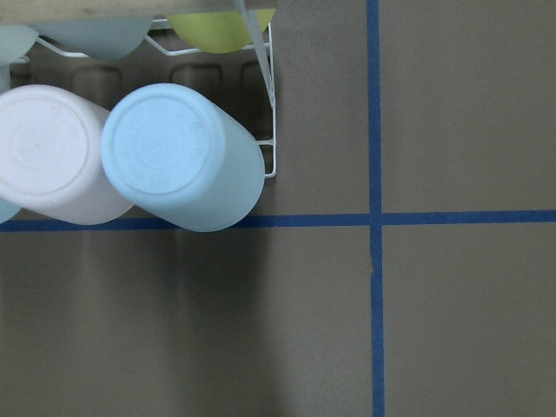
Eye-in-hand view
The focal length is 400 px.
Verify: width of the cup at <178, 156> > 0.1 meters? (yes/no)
no
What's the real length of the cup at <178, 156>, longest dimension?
roughly 8.7 centimeters
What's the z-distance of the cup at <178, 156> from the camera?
roughly 17.5 centimeters
